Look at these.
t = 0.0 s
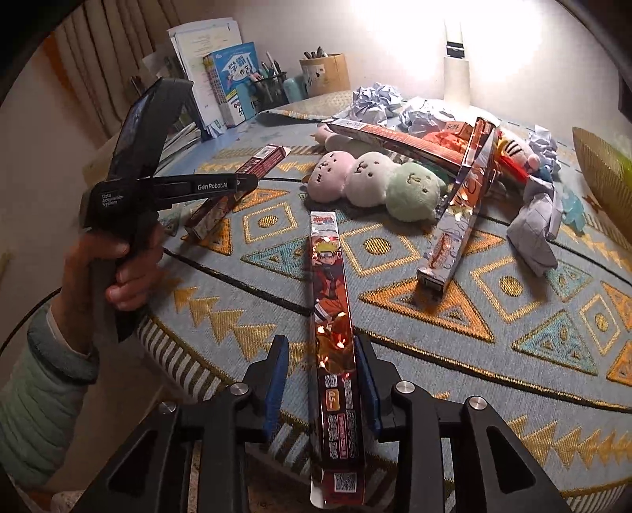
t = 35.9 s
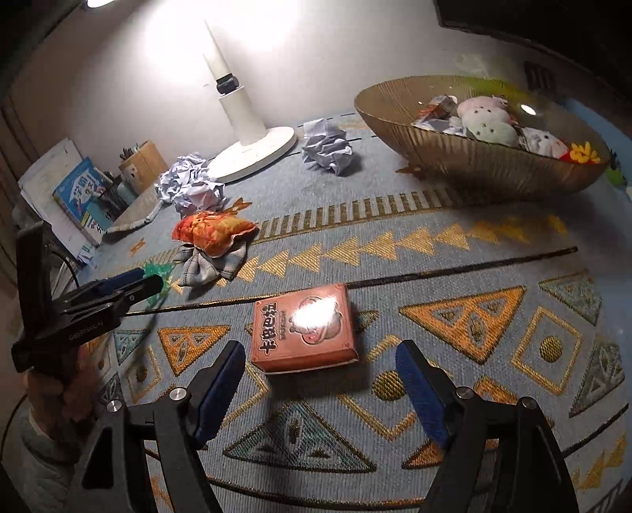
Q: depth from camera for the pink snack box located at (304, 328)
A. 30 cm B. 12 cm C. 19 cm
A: B
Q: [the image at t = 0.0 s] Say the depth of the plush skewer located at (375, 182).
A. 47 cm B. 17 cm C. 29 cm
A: B
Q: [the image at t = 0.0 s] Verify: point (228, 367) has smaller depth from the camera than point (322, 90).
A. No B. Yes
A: B
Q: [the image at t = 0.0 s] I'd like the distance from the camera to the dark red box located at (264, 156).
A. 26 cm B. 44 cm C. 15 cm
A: A
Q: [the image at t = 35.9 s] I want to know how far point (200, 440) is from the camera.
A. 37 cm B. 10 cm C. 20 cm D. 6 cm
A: D
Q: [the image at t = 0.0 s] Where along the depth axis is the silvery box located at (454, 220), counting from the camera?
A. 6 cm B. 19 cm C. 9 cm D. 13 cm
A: D
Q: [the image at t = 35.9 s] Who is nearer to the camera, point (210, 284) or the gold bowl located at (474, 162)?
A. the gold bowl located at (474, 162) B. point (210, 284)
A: A
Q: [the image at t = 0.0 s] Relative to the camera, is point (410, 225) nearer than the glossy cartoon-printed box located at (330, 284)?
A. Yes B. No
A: B
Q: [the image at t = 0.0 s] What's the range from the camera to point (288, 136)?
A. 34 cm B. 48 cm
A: A
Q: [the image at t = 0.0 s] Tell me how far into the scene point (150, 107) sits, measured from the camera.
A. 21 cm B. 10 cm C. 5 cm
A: B
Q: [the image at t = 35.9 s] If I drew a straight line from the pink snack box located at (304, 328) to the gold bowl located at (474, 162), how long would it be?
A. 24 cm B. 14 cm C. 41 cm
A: B
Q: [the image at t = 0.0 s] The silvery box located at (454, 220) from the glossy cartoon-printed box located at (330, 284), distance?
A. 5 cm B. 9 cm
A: B
